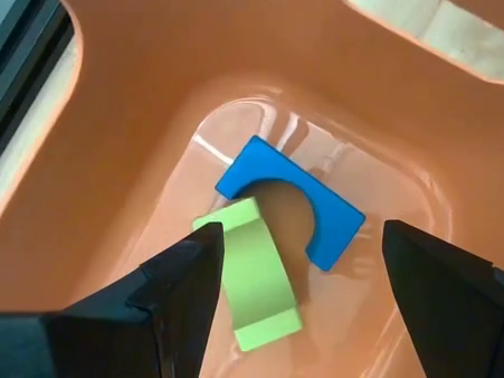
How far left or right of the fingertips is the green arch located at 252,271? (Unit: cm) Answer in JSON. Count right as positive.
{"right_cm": -1.8}
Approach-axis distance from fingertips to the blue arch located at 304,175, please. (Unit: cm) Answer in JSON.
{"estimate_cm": 4.9}
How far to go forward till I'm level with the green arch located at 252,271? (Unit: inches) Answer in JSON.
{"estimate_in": 1.4}
